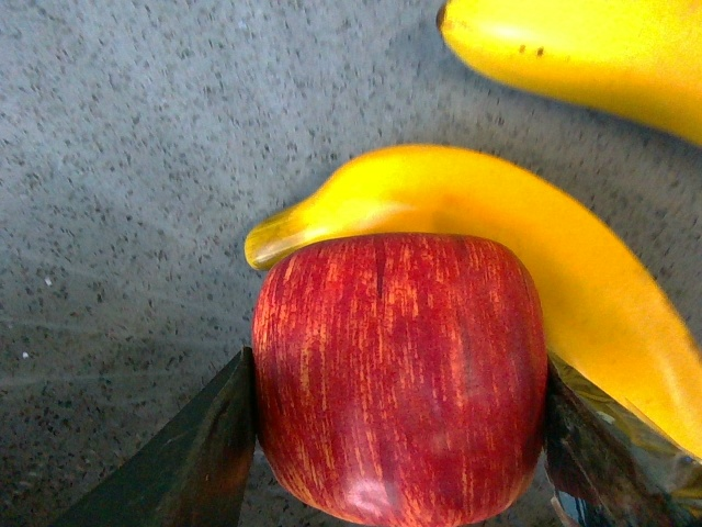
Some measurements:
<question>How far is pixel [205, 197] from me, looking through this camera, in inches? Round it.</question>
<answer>7 in</answer>
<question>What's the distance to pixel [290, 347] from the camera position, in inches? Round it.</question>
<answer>3 in</answer>
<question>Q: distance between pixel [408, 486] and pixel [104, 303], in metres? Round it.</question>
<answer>0.13 m</answer>
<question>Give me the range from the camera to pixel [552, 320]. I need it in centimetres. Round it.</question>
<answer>12 cm</answer>
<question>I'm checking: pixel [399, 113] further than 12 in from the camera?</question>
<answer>No</answer>
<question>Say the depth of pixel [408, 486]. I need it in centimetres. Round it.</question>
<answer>8 cm</answer>
